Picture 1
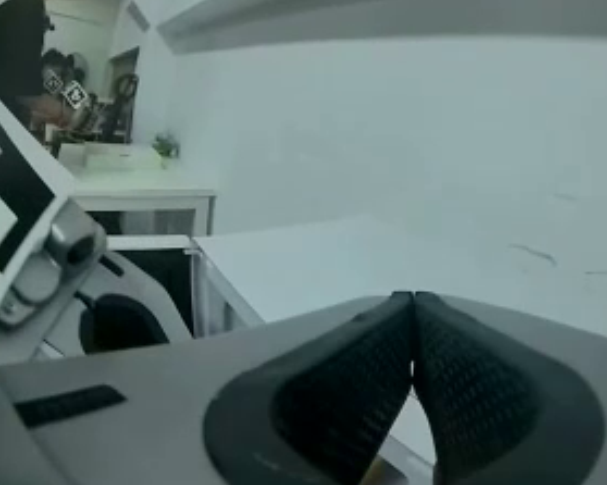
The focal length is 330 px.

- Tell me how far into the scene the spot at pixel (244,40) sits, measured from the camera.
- It's roughly 43.0 inches from the lens.
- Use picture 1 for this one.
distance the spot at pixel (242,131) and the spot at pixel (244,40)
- Somewhere around 13.8 inches.
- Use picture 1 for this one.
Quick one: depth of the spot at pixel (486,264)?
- That's 19.3 inches.
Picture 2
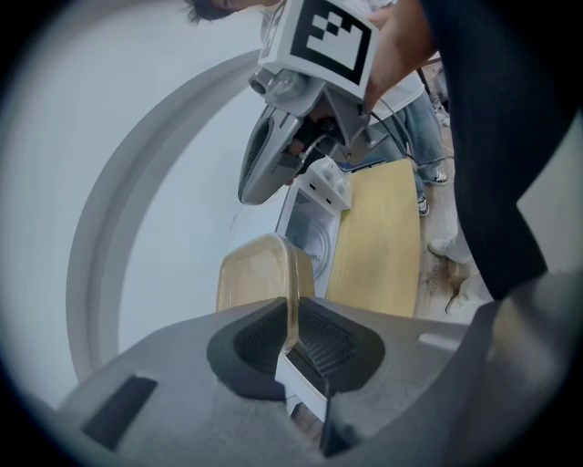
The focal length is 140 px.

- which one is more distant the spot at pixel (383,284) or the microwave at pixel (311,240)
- The microwave at pixel (311,240).
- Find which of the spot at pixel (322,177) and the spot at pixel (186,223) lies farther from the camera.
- The spot at pixel (186,223) is the farther one.
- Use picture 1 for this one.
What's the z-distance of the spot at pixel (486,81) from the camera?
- Estimated at 16.6 inches.
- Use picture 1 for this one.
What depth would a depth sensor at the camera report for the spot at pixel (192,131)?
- 61.4 inches.
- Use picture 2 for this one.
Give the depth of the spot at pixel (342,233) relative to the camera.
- Depth: 17.5 inches.
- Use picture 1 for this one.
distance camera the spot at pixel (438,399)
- It's 4.1 inches away.
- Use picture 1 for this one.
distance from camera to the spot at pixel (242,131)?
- The camera is 44.3 inches from the spot at pixel (242,131).
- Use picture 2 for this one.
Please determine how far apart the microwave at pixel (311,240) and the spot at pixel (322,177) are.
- ~8.5 inches
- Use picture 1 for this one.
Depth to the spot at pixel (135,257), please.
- 13.8 inches, roughly.
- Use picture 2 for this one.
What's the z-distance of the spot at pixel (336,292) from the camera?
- 15.0 inches from the camera.
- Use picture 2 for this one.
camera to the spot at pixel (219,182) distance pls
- Approximately 22.0 inches.
